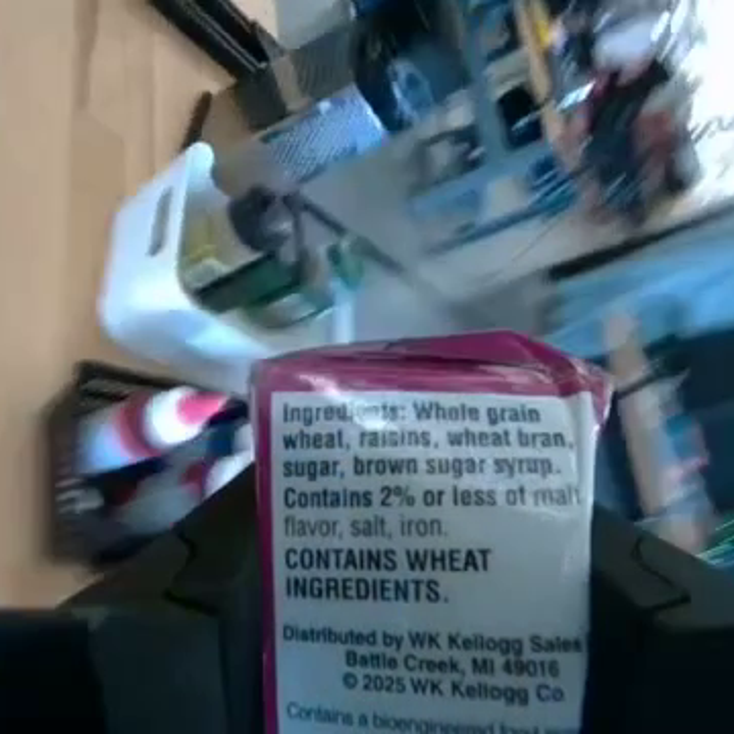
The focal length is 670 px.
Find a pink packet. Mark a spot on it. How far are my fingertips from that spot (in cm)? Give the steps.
Where the fingertips would meet: pixel (393, 476), depth ≈ 10.9 cm
Pink packet: pixel (425, 435), depth ≈ 7.3 cm
Ahead = object depth - fingertip depth = 7.3 - 10.9 = -3.6 cm
Right of the fingertips ≈ 0.0 cm
Down from the fingertips ≈ -1.1 cm
Straight-line distance = sqrt(ahead^2 + right^2 + down^2) = sqrt((-3.6)^2 + 0.0^2 + (-1.1)^2) = 3.8 cm
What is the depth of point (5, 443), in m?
0.363
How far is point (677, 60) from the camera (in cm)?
331.9
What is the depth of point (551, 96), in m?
3.291
